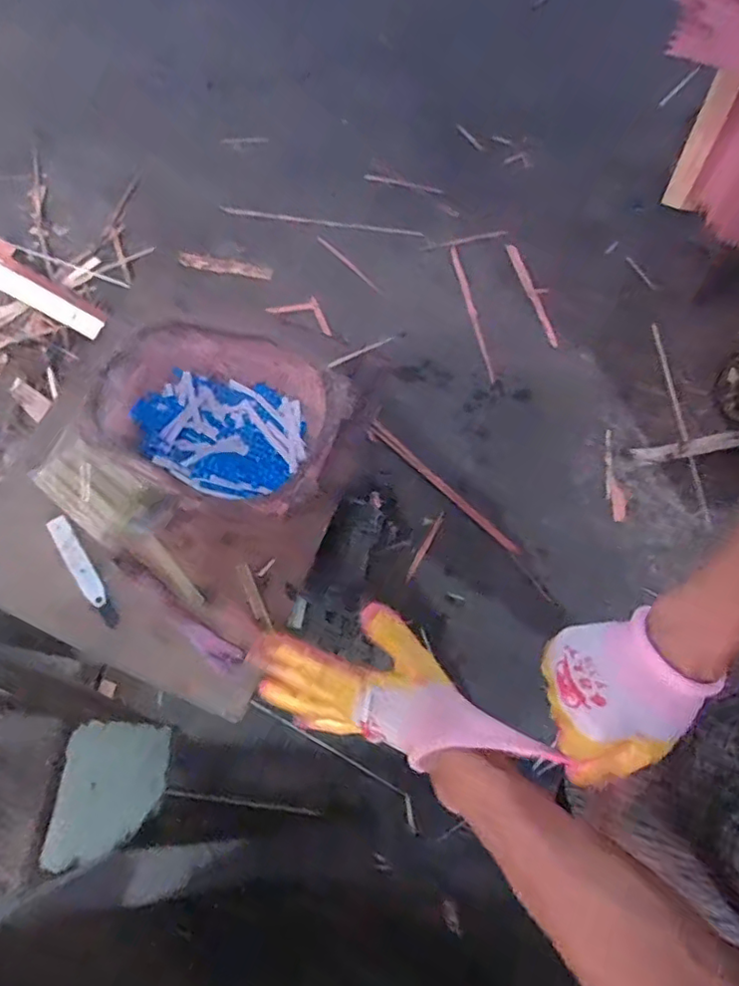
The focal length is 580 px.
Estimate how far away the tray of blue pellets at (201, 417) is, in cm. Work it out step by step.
Edge pixels: (106, 363), (323, 469)
True size across the line of sight ~ 31.1 cm
Size in the image = sqrt((323 - 106)**2 + (469 - 363)**2) = 242 px
Depth = focal length * true size / size in the image = 580 * 31.1 / 242 = 74.5 cm
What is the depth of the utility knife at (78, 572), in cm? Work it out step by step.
Edge pixels: (52, 518), (115, 626)
True size across the line of sight ~ 15.3 cm
Size in the image = sqrt((115 - 52)**2 + (626 - 518)**2) = 125 px
Depth = focal length * true size / size in the image = 580 * 15.3 / 125 = 71.0 cm
